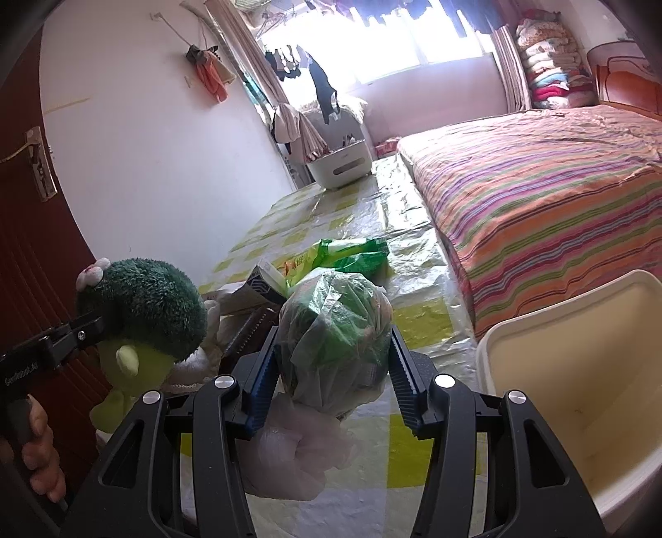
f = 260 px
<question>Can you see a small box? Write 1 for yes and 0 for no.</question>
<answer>1</answer>
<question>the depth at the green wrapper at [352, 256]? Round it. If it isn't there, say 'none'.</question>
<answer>It's about 29 cm away.</answer>
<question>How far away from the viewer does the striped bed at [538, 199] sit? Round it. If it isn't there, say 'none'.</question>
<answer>Depth: 26 cm.</answer>
